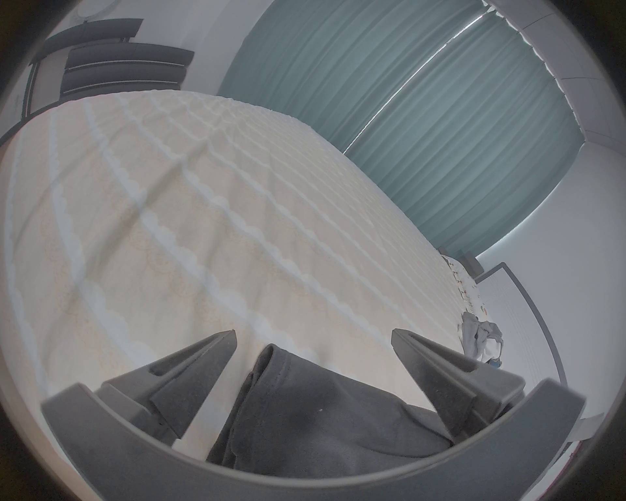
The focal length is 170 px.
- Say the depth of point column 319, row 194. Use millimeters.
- approx. 349 millimeters
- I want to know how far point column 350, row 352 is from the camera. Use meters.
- approx. 0.167 meters
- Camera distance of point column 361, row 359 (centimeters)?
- approx. 16.9 centimeters
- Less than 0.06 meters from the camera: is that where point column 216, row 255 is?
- no
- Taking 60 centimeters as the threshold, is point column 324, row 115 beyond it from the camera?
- yes
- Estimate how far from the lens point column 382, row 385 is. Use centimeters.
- approx. 16.1 centimeters
